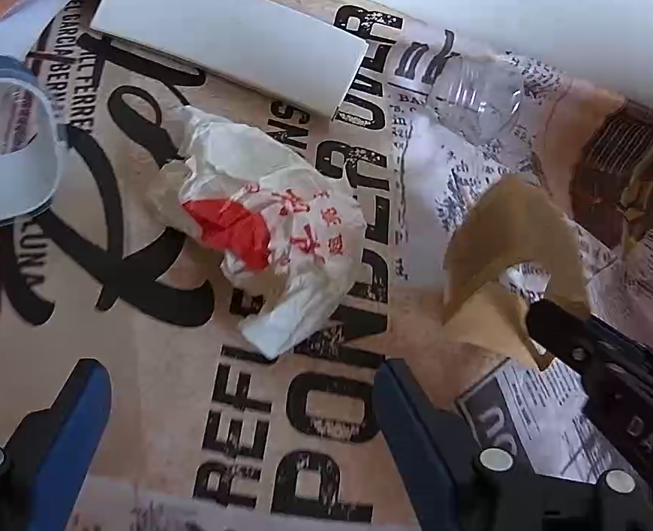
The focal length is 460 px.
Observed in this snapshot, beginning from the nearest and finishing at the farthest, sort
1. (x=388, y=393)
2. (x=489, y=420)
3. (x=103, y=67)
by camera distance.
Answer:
(x=388, y=393), (x=489, y=420), (x=103, y=67)

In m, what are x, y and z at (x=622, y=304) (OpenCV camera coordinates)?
(0.203, 0.027, 0.265)

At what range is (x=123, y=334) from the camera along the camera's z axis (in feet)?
0.524

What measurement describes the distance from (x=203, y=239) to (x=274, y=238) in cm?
2.8

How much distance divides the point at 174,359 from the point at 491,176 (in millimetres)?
211

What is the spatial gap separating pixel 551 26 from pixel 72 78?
0.302 m

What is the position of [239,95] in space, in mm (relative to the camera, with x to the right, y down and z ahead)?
(-45, -94, 238)

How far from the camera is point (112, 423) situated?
144 mm

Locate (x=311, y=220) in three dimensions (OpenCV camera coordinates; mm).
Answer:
(-5, -16, 160)

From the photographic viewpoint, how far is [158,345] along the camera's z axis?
0.163 meters

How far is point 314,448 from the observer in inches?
6.50

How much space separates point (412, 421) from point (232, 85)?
0.689 feet

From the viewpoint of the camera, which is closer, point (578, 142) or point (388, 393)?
point (388, 393)

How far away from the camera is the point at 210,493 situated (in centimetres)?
14.5

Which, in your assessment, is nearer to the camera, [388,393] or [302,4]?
[388,393]

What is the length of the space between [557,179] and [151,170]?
0.267 meters

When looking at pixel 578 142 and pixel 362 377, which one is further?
pixel 578 142

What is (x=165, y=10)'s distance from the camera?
22.1cm

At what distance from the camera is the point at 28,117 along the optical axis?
184 mm

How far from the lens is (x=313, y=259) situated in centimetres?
15.9

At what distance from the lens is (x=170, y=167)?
7.33 inches

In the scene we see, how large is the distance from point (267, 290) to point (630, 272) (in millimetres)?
271

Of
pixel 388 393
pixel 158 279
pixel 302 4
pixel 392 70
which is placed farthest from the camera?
pixel 392 70
